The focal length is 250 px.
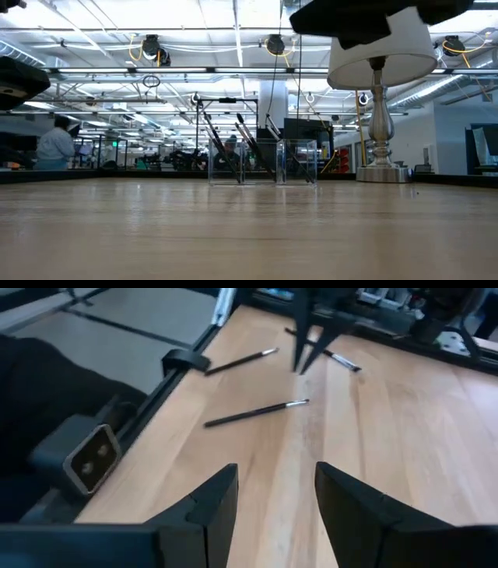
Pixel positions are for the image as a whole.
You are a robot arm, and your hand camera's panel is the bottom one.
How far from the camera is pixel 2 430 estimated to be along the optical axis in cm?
40.9

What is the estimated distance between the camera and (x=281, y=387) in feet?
1.135

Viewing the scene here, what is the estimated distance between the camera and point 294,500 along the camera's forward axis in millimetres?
234

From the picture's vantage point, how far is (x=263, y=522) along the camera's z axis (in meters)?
0.215

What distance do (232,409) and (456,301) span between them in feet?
1.389

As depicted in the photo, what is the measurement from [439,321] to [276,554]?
49.0cm

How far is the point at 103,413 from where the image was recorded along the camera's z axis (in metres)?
0.213

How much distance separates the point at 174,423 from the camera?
0.272 meters

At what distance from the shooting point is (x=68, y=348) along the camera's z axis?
1.679m

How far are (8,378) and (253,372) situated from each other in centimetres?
44.1

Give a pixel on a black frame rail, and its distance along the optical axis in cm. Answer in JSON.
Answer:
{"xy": [166, 386], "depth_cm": 31.1}

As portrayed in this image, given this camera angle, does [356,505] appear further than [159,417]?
No

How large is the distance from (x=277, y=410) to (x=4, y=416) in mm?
454

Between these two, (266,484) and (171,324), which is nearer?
(266,484)

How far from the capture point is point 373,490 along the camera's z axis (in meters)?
0.079

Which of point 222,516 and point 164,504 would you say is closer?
point 222,516

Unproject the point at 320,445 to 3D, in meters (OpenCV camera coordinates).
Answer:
(0.076, 0.019, 0.285)

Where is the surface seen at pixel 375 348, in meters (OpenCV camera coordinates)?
(0.232, -0.150, 0.475)
